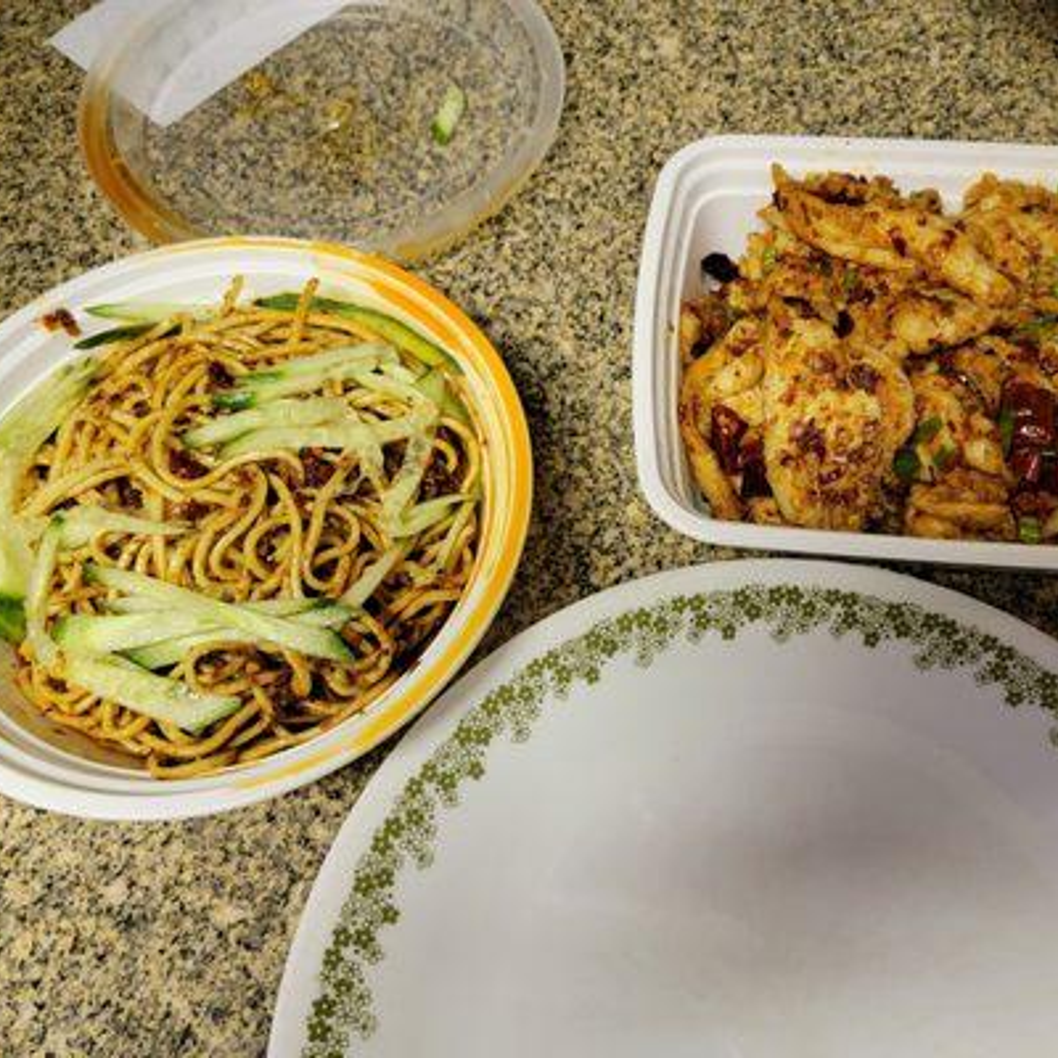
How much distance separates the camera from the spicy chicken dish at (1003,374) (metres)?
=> 0.44
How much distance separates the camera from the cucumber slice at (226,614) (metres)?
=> 0.39
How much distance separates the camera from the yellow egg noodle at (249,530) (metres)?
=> 0.41
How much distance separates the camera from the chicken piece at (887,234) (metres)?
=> 0.45
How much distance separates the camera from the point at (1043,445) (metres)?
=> 0.43
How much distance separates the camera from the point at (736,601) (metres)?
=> 0.40
